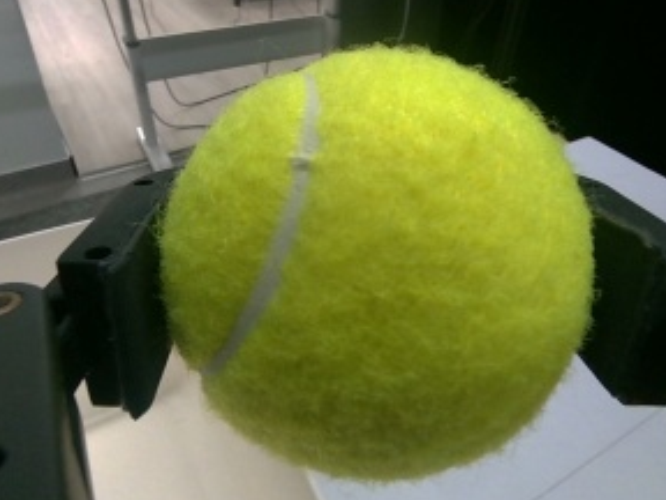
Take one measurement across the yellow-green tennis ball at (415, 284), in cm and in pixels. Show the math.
True span ≈ 6.6 cm
Endpoints: (192, 157), (564, 369)
Apparent span = sqrt((564 - 192)^2 + (369 - 157)^2) = 428 px
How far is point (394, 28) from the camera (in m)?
1.929
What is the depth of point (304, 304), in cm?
6.8
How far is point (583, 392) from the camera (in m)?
0.372
